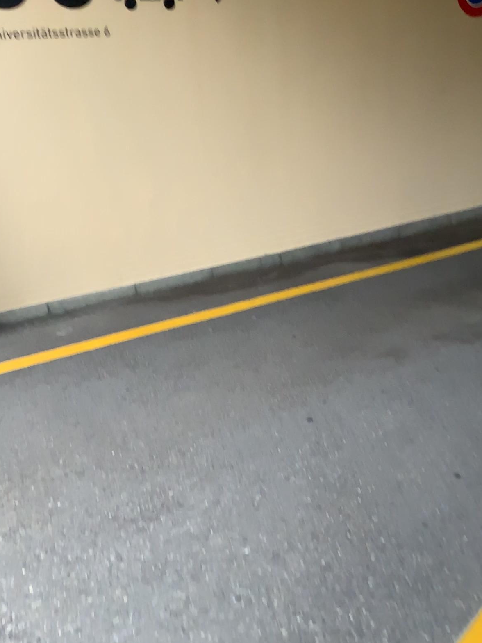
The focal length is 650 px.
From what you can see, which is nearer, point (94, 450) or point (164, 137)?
point (94, 450)

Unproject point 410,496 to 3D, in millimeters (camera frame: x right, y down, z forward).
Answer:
(572, 590, 2168)

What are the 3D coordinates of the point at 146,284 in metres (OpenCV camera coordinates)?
(-0.70, -0.27, 4.83)

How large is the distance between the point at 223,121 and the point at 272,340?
76.9 inches

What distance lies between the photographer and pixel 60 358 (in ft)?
12.2

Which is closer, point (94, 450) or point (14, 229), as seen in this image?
point (94, 450)

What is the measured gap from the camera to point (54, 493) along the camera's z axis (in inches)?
94.1

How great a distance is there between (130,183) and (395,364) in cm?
238

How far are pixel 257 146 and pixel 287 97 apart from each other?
0.45m

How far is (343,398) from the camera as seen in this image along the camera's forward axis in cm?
293

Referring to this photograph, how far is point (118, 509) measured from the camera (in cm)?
226

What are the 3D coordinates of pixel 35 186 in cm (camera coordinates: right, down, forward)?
(-134, -88, 430)

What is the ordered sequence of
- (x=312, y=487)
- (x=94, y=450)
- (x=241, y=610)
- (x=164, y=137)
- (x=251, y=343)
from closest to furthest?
1. (x=241, y=610)
2. (x=312, y=487)
3. (x=94, y=450)
4. (x=251, y=343)
5. (x=164, y=137)

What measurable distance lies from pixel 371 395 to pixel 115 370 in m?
1.37

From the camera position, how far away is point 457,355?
3293 millimetres

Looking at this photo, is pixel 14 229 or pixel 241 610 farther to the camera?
pixel 14 229

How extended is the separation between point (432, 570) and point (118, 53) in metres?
3.78

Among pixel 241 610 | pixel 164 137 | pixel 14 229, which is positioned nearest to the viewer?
pixel 241 610

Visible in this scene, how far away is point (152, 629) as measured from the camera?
1.73 m

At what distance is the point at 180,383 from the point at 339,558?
1518 mm

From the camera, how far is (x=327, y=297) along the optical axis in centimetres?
446

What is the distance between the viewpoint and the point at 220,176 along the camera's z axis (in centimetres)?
493

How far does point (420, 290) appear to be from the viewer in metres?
4.41
